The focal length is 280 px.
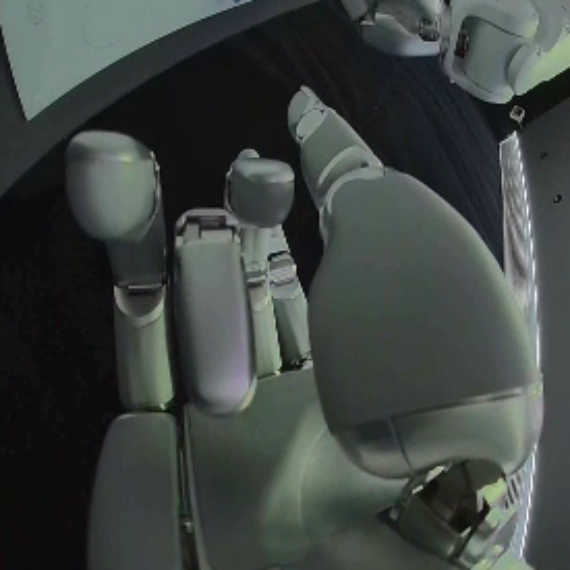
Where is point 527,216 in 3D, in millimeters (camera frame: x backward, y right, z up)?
(-1413, 1649, 290)

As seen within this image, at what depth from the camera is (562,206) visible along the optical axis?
1189 millimetres

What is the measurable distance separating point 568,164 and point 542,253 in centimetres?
71.8

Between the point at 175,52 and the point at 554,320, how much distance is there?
67.70 inches

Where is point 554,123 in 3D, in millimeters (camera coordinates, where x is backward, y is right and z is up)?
(-1476, 2325, 993)

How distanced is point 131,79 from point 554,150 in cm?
261.8

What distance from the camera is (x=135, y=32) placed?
0.187 meters

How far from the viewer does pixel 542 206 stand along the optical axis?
1.335m

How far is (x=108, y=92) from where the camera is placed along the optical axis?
0.230 m

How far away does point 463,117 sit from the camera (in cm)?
157.0

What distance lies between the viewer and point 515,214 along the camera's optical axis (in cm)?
151.1

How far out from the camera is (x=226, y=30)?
1.050 ft

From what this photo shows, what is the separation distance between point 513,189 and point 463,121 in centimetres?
62.2

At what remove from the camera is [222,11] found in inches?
10.81

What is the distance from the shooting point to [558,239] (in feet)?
3.760

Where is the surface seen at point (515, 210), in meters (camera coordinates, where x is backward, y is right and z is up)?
(-1.524, 1.643, 0.350)
